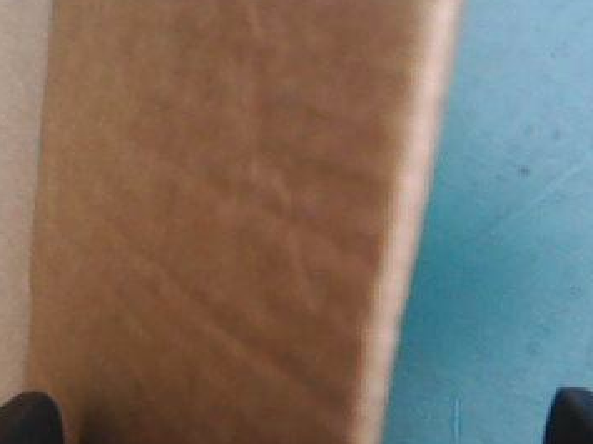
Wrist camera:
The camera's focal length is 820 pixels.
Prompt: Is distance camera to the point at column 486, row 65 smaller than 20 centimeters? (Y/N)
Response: Y

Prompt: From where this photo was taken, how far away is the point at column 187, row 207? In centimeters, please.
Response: 10.3

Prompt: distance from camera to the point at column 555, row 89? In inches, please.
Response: 6.6

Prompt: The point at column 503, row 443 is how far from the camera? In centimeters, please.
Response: 18.0

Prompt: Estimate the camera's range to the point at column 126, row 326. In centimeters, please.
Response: 11.9

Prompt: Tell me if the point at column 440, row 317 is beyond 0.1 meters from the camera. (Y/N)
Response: Y

